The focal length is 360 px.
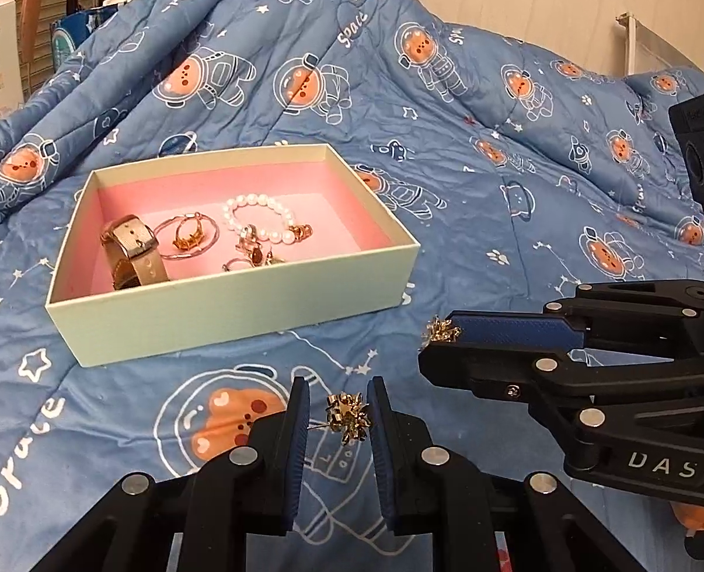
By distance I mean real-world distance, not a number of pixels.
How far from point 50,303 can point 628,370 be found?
0.731ft

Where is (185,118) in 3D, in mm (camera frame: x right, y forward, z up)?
(-178, 329, 183)

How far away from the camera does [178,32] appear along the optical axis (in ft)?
1.014

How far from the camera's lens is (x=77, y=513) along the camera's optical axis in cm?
9.2

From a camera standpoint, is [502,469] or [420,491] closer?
[420,491]

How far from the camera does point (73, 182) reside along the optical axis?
0.263 meters

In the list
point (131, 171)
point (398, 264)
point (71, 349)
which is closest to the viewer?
point (71, 349)

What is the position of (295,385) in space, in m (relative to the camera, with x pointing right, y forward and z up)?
(-0.019, 0.115, -0.033)

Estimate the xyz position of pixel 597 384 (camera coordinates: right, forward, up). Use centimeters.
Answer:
(6.8, 7.9, -2.6)

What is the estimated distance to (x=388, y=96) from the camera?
445mm

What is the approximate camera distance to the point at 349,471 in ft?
0.464

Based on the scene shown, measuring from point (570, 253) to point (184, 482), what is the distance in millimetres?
381

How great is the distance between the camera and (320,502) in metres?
0.128

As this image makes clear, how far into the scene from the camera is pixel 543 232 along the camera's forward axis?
0.340 m

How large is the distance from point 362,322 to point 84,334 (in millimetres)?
152

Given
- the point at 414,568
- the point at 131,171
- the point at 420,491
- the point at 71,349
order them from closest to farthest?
the point at 420,491
the point at 414,568
the point at 71,349
the point at 131,171

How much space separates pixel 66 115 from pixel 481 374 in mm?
400

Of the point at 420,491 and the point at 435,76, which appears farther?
the point at 435,76

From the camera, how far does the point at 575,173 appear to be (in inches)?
20.06

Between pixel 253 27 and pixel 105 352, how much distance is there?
0.365m

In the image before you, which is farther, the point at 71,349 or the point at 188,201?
the point at 188,201

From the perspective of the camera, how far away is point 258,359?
0.573 feet

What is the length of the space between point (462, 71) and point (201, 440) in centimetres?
55.6
